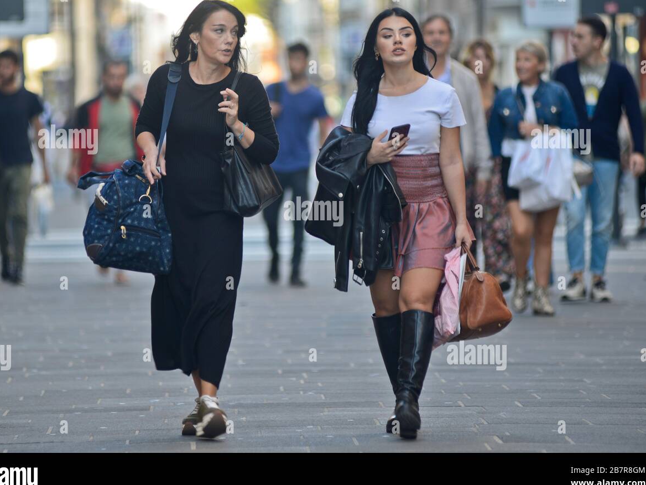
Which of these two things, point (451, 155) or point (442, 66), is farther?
point (442, 66)

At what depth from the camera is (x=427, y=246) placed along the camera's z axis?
5757mm

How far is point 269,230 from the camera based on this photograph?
1218 cm

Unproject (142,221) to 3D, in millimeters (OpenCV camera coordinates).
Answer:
(-747, -88, 5682)

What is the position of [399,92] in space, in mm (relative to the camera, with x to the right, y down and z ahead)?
(323, -635, 5836)

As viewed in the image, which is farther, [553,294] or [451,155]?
[553,294]

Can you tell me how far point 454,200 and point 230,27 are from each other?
47.0 inches

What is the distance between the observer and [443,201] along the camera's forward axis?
19.2 feet

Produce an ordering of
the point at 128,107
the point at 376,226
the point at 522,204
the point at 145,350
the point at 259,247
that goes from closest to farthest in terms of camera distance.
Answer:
the point at 376,226, the point at 145,350, the point at 522,204, the point at 128,107, the point at 259,247

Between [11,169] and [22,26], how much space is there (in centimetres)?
489

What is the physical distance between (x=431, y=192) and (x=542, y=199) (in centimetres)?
386

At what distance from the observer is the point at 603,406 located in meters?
6.31

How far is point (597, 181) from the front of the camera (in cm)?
1048

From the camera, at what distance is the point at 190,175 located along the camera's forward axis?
5784 mm

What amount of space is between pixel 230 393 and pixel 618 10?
8697 mm

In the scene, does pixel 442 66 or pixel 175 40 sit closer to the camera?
pixel 175 40

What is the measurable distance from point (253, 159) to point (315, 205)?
1.10 feet

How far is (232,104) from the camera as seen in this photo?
5.69 metres

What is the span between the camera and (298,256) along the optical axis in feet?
39.9

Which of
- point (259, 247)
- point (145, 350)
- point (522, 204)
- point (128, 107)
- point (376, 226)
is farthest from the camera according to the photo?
point (259, 247)

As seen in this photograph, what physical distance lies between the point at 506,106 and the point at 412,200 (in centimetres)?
416

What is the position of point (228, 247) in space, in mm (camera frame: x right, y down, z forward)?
(-399, 20, 5818)

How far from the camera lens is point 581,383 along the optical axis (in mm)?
6945
